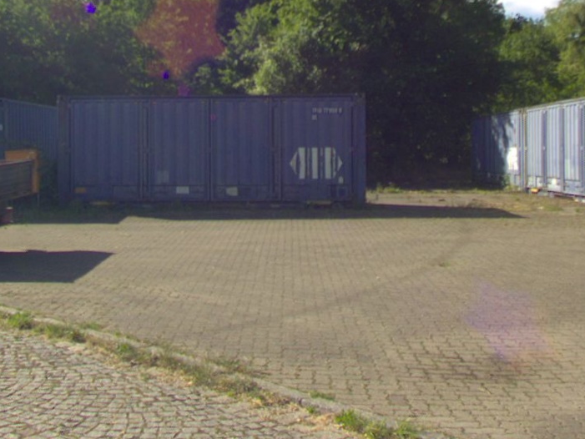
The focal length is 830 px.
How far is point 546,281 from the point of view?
385 inches

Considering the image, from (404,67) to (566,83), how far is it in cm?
1359

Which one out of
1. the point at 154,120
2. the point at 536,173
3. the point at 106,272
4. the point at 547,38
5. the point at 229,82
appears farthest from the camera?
the point at 547,38

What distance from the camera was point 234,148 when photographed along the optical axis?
62.3 feet

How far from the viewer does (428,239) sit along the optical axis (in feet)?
45.7

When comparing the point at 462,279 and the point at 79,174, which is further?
the point at 79,174

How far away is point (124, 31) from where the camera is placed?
44134mm

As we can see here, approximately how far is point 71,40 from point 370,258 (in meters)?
31.9

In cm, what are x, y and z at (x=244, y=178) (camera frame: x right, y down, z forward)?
(-113, -93, 1905)

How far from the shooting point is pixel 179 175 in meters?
19.0

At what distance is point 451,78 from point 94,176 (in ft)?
66.7

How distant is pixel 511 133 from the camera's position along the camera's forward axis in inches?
1084

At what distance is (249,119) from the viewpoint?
747 inches

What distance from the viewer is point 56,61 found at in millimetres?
41313

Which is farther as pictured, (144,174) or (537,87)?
(537,87)

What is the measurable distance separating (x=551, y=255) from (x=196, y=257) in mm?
4910

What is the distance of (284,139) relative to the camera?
1902cm

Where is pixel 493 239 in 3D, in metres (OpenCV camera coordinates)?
(3.21, 0.30, 13.74)

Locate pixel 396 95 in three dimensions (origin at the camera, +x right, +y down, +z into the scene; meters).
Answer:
(4.13, -4.85, 33.38)

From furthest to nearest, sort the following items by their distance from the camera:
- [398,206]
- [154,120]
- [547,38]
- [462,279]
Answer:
[547,38] > [398,206] > [154,120] > [462,279]

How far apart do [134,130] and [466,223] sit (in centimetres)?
769

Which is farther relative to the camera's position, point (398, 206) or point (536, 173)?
point (536, 173)

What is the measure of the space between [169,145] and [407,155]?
17327 mm
